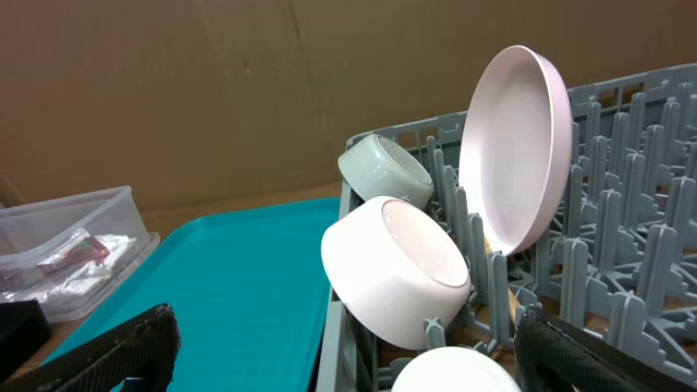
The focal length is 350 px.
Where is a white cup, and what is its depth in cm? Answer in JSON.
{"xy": [395, 267], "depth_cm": 22.3}
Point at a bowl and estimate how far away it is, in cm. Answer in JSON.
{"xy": [516, 132], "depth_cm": 32.4}
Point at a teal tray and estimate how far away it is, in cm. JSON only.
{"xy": [233, 270], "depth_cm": 46.5}
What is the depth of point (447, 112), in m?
0.57
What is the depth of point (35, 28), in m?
0.61
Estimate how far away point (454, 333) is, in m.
0.29
